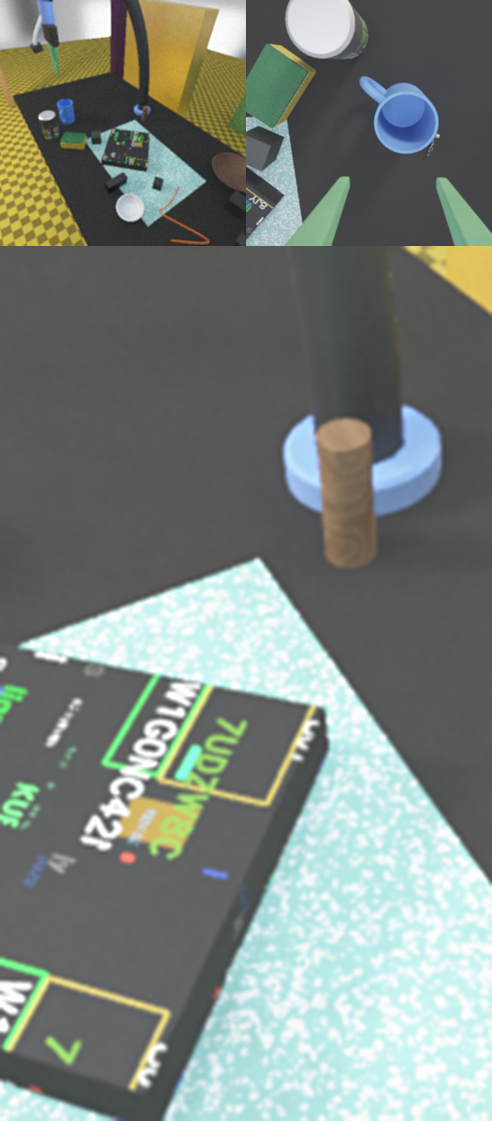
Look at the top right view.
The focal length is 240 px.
<question>Where along the depth axis is the can at [325, 23], counting from the camera?
a: 10.7 centimeters
b: 22.5 centimeters
c: 99.9 centimeters
d: 47.4 centimeters</question>
<answer>b</answer>
<question>What depth does the camera see the sponge at [274, 85] at?
a: 55.6 centimeters
b: 33.2 centimeters
c: 11.8 centimeters
d: 19.8 centimeters</question>
<answer>b</answer>
<question>What's the depth to the mug at [402, 116]?
a: 20.8 centimeters
b: 62.1 centimeters
c: 35.9 centimeters</question>
<answer>c</answer>
<question>Guess how far the cube at [258, 148] is from the lens.
a: 22.5 centimeters
b: 55.4 centimeters
c: 35.3 centimeters
d: 87.0 centimeters</question>
<answer>c</answer>
